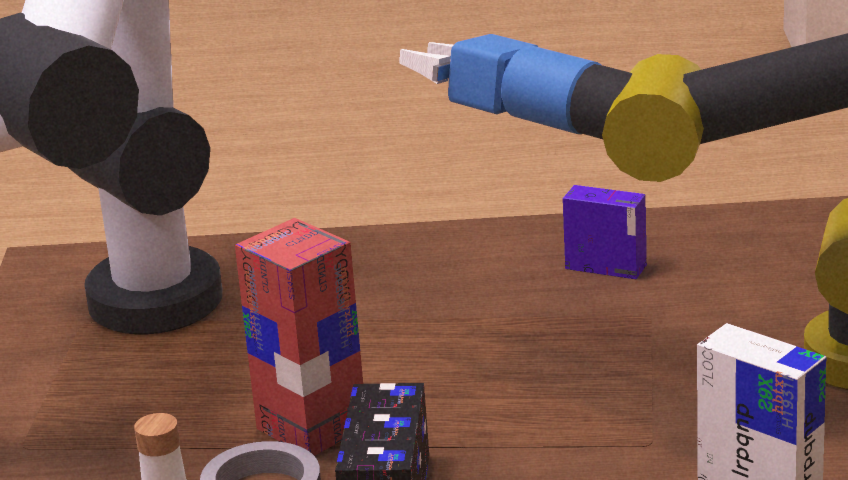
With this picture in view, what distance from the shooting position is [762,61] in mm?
1709

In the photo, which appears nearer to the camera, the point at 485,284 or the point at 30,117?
the point at 30,117

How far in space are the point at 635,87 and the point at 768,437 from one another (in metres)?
0.312

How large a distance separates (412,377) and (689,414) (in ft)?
0.868

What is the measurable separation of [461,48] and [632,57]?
2.636 metres

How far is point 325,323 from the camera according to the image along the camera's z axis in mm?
1779

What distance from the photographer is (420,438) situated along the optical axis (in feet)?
5.696

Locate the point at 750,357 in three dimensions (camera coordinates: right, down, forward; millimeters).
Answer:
(250, 90, 1580)

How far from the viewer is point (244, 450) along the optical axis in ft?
5.877

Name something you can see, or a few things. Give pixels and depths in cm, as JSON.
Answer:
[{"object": "box", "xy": [385, 433], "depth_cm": 170.5}]

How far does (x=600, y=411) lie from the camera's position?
1.854 metres

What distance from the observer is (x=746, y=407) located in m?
1.595

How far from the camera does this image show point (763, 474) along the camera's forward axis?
1.610m

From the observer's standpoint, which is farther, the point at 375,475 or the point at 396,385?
the point at 396,385

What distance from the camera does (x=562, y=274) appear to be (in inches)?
82.43

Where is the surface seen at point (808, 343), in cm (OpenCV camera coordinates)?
(35.0, 9.4, 187.7)

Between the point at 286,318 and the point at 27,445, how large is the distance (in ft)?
0.948

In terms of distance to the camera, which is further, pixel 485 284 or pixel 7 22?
pixel 485 284
